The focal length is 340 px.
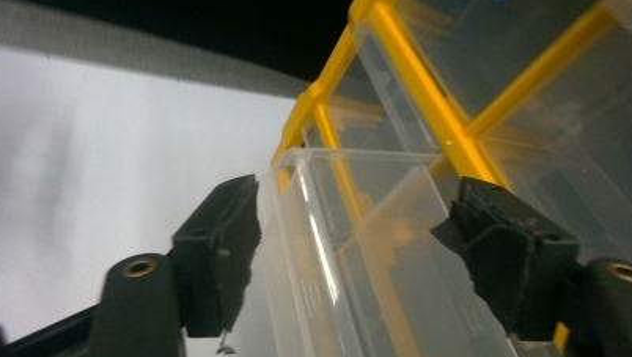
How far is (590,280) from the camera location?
0.061 m

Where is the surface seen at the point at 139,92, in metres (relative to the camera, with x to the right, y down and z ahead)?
(-0.192, -0.094, 0.373)

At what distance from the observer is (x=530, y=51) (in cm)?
14.5

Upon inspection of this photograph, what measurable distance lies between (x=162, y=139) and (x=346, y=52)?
0.210 meters

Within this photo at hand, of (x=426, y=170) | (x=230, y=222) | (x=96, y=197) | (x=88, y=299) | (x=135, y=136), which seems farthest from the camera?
(x=135, y=136)

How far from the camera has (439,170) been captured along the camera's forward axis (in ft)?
0.580

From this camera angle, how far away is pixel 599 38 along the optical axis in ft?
0.404

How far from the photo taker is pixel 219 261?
6.9cm

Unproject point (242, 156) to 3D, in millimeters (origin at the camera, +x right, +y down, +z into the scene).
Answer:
(-81, -24, 379)

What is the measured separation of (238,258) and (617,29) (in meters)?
0.148

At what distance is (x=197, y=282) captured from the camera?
0.069 metres

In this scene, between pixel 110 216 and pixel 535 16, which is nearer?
pixel 535 16

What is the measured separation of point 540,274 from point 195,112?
0.380 metres

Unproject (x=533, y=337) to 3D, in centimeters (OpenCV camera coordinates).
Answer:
(4.7, 3.4, 7.2)

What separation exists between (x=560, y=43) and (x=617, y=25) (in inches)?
0.66

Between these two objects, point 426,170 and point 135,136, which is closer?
point 426,170

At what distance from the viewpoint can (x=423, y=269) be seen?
7.21 inches

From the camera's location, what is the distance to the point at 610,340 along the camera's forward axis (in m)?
0.051

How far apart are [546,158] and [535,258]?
0.095 metres

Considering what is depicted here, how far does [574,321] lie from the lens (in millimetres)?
64

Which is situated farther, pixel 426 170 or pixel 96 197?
pixel 96 197

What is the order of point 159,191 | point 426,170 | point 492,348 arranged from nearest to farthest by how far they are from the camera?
point 492,348 < point 426,170 < point 159,191

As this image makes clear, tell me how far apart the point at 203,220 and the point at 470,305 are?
0.450 ft
